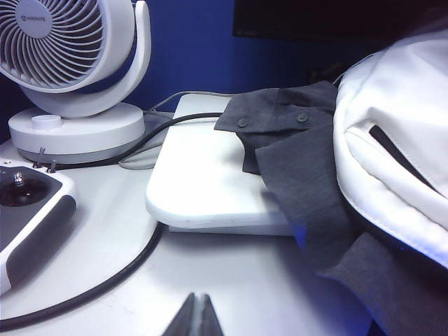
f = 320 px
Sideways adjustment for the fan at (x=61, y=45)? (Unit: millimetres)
219mm to the left

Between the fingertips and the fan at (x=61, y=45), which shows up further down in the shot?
the fingertips

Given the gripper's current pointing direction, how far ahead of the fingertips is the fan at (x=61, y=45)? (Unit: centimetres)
38.4cm

